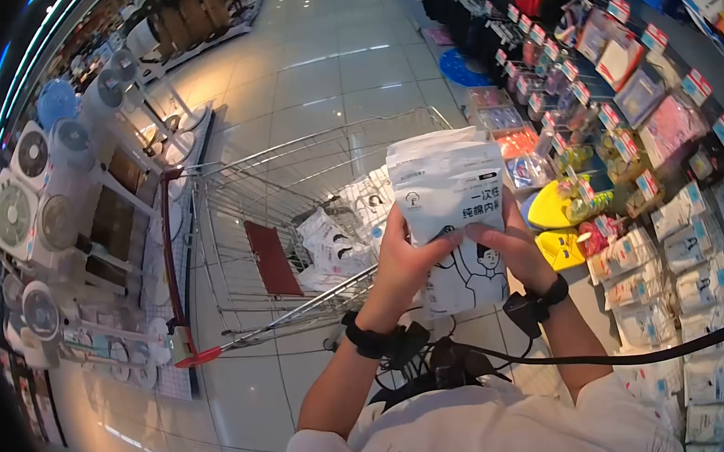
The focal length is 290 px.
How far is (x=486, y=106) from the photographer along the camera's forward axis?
4.945 ft

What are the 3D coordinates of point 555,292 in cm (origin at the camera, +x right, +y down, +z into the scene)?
(23.3, 8.5, 28.5)

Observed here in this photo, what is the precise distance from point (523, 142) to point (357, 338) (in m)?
1.55

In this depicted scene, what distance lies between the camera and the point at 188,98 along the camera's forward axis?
2.38m

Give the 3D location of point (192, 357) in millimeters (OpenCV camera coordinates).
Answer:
(-368, 274, 478)

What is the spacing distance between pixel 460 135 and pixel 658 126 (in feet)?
2.40

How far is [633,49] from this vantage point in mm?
463

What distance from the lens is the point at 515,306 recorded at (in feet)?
0.97

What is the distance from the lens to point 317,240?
1026 millimetres

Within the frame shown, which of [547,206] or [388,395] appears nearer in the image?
[388,395]

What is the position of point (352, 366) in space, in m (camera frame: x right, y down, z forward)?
(-0.017, 0.173, 0.323)

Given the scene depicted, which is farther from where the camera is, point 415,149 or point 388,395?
point 388,395

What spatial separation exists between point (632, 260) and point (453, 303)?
853 mm

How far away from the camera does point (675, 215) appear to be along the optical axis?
43.2 centimetres

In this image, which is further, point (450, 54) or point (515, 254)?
point (450, 54)

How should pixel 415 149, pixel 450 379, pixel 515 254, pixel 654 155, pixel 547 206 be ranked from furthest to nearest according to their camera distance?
pixel 547 206 → pixel 654 155 → pixel 450 379 → pixel 415 149 → pixel 515 254

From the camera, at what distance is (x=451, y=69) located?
71.13 inches

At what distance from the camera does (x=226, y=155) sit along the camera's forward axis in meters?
1.90

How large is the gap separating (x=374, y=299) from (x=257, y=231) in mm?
698

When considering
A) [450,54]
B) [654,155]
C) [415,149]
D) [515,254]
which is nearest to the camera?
[515,254]

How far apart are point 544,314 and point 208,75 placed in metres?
3.27

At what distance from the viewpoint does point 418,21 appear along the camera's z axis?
6.781 ft

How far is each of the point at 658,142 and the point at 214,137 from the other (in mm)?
2626
